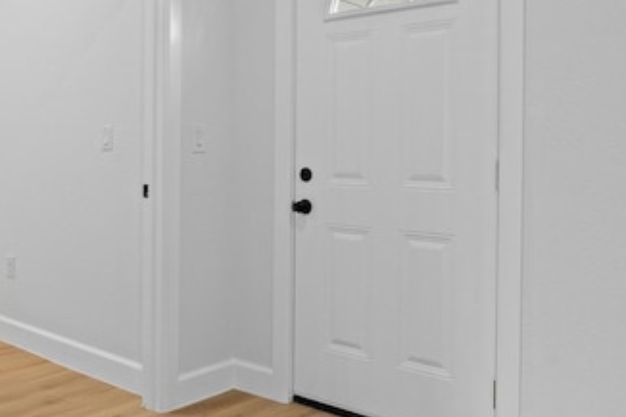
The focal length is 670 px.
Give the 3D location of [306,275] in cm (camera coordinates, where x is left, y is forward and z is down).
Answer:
(4, 308, 30)

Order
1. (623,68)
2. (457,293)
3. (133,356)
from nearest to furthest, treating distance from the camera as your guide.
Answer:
1. (623,68)
2. (457,293)
3. (133,356)

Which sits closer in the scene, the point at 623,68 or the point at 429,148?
the point at 623,68

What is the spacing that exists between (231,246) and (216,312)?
1.03ft

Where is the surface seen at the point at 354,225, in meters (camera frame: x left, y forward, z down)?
(-0.16, 2.92, 0.07)

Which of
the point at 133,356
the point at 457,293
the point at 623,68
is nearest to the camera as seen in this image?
the point at 623,68

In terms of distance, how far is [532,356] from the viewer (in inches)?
98.4

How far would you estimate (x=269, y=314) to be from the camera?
318 cm

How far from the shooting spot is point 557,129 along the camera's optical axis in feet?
7.85

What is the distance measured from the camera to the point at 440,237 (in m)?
2.70

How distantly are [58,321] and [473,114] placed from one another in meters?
2.36

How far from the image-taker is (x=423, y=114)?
2693 millimetres

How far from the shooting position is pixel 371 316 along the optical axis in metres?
2.91

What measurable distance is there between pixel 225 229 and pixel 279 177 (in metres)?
0.38

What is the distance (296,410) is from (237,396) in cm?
31

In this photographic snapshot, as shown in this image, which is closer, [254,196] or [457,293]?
[457,293]

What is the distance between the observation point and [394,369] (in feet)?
9.37

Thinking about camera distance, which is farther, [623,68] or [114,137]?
[114,137]

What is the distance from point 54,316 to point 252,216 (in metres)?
1.27

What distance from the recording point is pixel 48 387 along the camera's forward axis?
3.16m

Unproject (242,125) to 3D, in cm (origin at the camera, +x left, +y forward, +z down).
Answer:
(34, 320, -40)

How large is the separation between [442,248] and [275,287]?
32.5 inches

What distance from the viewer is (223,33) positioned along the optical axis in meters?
3.13
